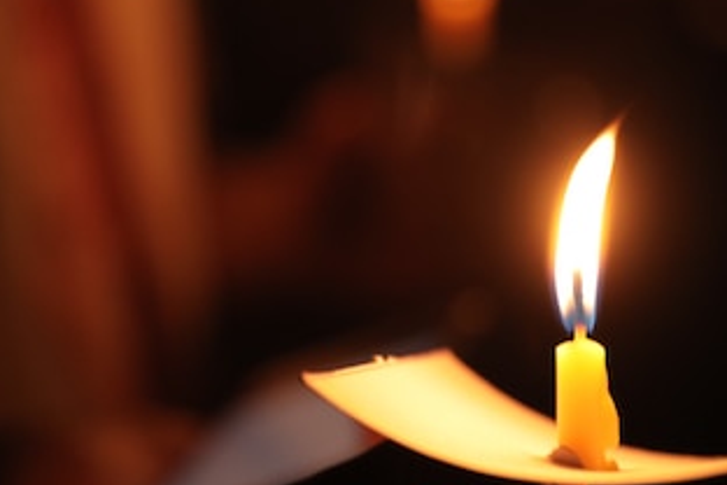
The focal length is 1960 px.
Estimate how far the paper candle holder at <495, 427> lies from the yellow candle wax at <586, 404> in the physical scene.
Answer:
about 0.028 m
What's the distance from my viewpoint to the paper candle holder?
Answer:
about 0.387 m
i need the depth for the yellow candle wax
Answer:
about 0.366 m
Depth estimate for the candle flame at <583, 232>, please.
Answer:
about 0.409 m
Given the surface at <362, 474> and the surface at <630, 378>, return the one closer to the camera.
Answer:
the surface at <362, 474>
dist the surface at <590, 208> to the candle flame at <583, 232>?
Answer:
about 0.005 m
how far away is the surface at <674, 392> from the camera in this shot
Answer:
about 0.451 m
